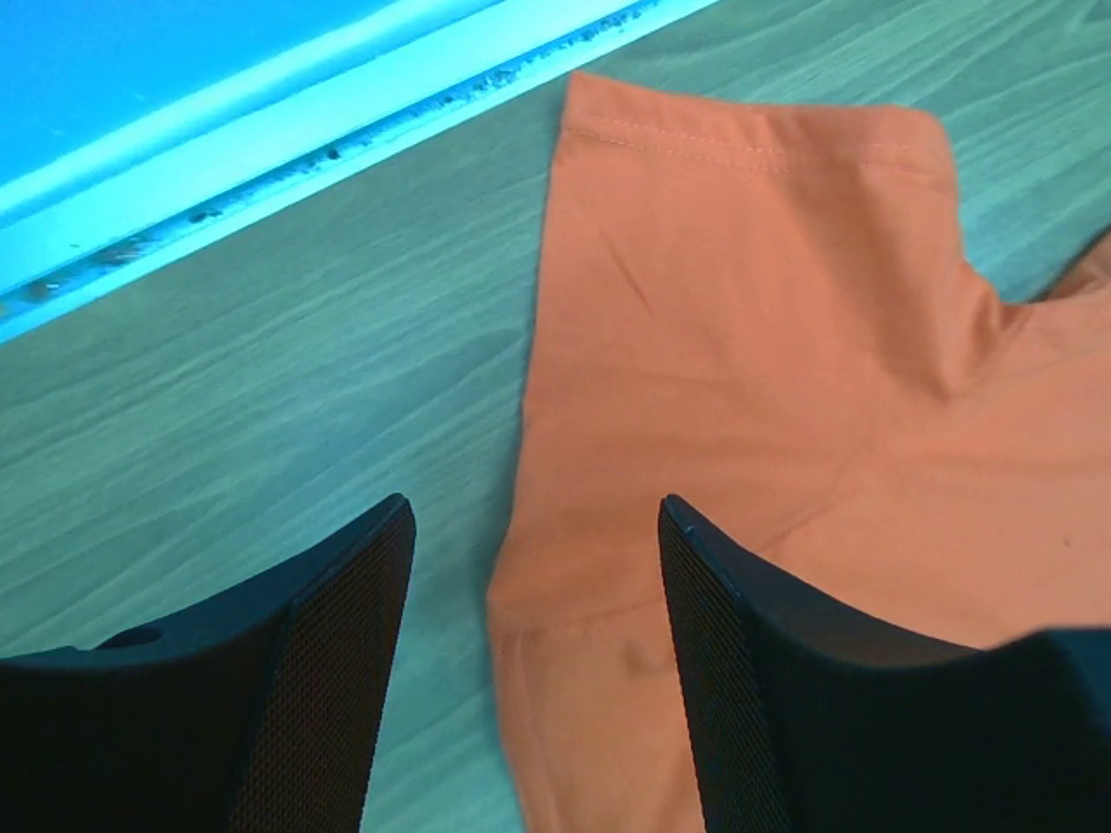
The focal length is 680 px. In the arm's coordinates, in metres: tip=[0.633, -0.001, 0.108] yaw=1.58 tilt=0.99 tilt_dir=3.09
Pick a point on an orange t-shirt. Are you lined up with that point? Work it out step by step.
Orange t-shirt: at (773, 342)
Spot straight below the gripper: (523, 497)
Error right in the picture ≈ 0.088 m
Error up in the picture ≈ 0.054 m
Picture right, in the arm's axes = (cos(yaw), sin(yaw)) = (cos(1.58), sin(1.58)) = (-0.009, 1.000)
Picture up, in the arm's axes = (-sin(yaw), cos(yaw)) = (-1.000, -0.009)
Move = error right * picture right + error up * picture up = 0.088 * (-0.009, 1.000) + 0.054 * (-1.000, -0.009) = (-0.055, 0.088) m
New position = tip + move = (0.633, -0.001) + (-0.055, 0.088) = (0.578, 0.087) m
Length of the move = sqrt((-0.055)^2 + 0.088^2) = 0.104 m
Lined up (within 0.02 m)? 0.104 >= 0.02, so no
